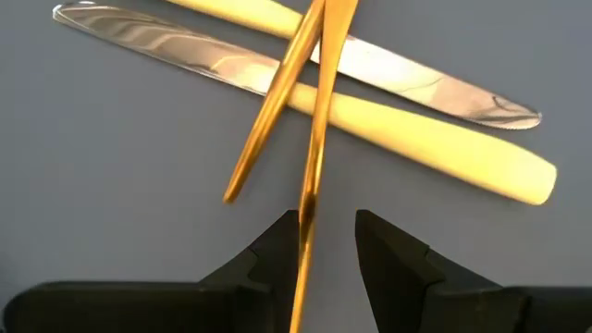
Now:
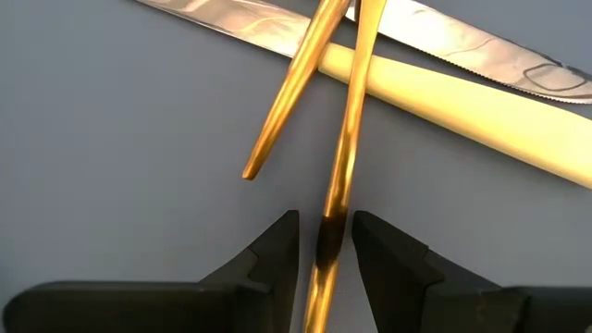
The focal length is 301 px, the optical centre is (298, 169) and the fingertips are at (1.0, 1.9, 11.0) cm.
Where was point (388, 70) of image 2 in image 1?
[348, 106]
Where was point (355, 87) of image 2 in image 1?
[319, 115]
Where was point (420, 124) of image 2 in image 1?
[377, 152]
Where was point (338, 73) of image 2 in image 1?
[304, 107]
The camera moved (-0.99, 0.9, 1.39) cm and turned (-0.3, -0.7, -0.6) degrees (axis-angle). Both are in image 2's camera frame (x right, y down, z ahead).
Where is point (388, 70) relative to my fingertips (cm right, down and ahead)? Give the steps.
In image 1: (348, 106)
Lens distortion: small
Corrected for the turn = (348, 106) rotated by (0.3, 0.7, 0.6) degrees = (353, 105)
Parallax in x = 353 - 388 = -35 px
Pixels from centre = 353 - 298 = 55 px
Depth = (focal length · move right - pixels from centre · move ahead) / parallax = (301 · (-0.99) - 55 · 1.39) / (-35) = (-297.99 - 76.45) / (-35) = -374.44 / (-35) = 10.7 cm
Right of the camera = (x - centre x) · depth / focal length = (388 - 298) · 10.7 / 301 = 3.2 cm
Down from the camera = (y - centre y) · depth / focal length = (70 - 169) · 10.7 / 301 = -3.5 cm
Offset = (right, down, depth) - fingertips = (3.2, -3.5, 10.7) - (1.0, 1.9, 11.0) = (2.2, -5.4, -0.3) cm
Between the fingers? no
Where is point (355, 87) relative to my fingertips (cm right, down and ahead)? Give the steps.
In image 1: (319, 115)
Lens distortion: small
Corrected for the turn = (319, 115) rotated by (0.3, 0.7, 0.6) degrees = (323, 114)
Parallax in x = 323 - 355 = -32 px
Pixels from centre = 323 - 298 = 25 px
Depth = (focal length · move right - pixels from centre · move ahead) / parallax = (301 · (-0.99) - 25 · 1.39) / (-32) = (-297.99 - 34.75) / (-32) = -332.74 / (-32) = 10.4 cm
Right of the camera = (x - centre x) · depth / focal length = (355 - 298) · 10.4 / 301 = 2.0 cm
Down from the camera = (y - centre y) · depth / focal length = (87 - 169) · 10.4 / 301 = -2.8 cm
Offset = (right, down, depth) - fingertips = (2.0, -2.8, 10.4) - (1.0, 1.9, 11.0) = (1.0, -4.7, -0.6) cm
Between the fingers? no
